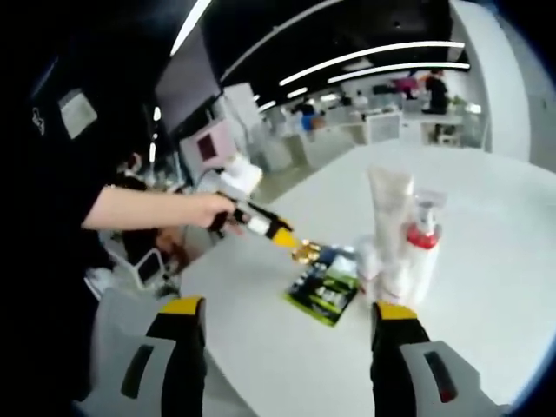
> Along the viewing direction, how far away is the surface at 291,88?
(A) 2.2 m
(B) 4.2 m
B
> The surface at 348,188 — depth?
(A) 0.6 m
(B) 1.1 m
(C) 2.0 m
(D) 0.3 m
A
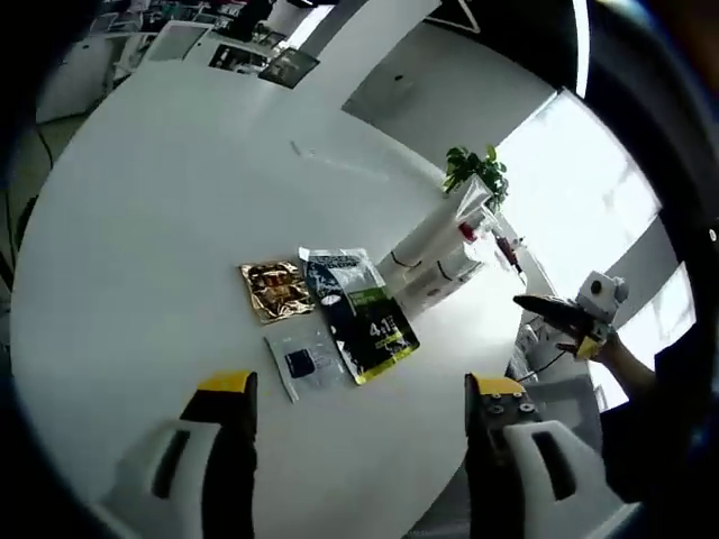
> The surface at 404,307 — depth?
(A) 0.6 m
(B) 0.3 m
(C) 1.1 m
B
